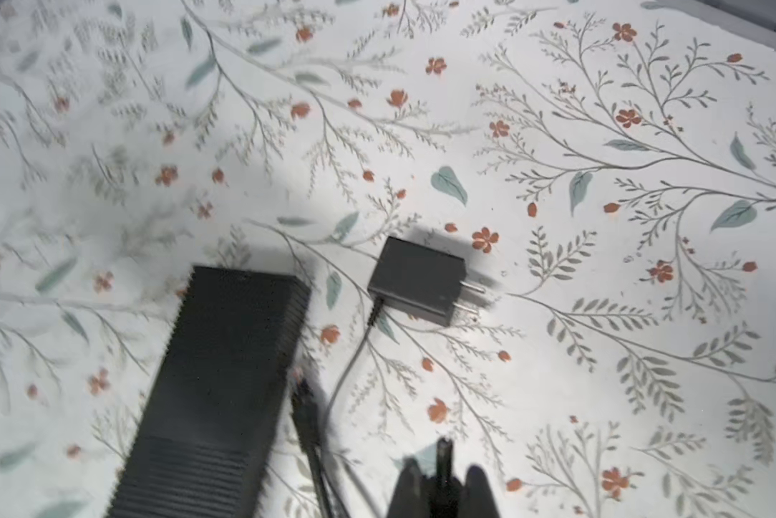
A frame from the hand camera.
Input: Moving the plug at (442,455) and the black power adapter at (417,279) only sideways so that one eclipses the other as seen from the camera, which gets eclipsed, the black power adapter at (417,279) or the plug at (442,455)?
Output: the black power adapter
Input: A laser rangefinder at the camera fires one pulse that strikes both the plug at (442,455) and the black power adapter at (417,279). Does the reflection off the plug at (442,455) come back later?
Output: no
